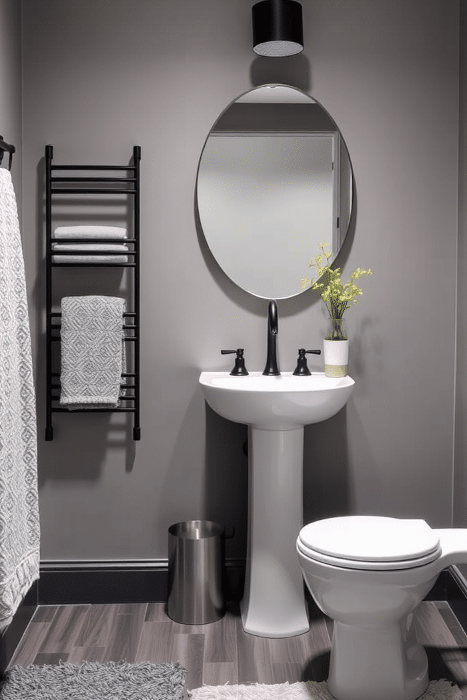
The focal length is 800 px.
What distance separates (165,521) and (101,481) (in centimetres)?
29

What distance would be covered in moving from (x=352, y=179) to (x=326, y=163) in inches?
4.5

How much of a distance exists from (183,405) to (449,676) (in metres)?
1.30

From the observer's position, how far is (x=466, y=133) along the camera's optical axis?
112 inches

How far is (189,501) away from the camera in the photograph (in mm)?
3032

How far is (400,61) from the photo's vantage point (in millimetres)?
2939

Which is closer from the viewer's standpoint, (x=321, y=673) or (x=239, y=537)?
(x=321, y=673)

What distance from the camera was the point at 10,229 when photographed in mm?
2354

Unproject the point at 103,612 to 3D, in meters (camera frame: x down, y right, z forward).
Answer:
(0.96, -0.47, 2.93)

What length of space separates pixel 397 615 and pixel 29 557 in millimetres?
1070

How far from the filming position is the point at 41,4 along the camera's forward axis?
2.91 metres

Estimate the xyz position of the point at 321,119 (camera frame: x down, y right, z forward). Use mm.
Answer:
(-852, 324, 2942)

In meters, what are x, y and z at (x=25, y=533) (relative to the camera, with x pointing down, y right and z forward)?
(0.53, -0.60, 2.32)

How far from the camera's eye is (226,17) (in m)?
2.92

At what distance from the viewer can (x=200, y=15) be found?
2.92 metres

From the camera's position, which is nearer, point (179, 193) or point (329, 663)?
point (329, 663)

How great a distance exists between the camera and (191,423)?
3.01 meters

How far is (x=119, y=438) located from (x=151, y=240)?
0.75 m

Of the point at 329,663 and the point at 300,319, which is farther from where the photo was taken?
the point at 300,319

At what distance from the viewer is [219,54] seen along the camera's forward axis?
2930 millimetres

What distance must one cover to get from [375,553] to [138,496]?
3.81 ft
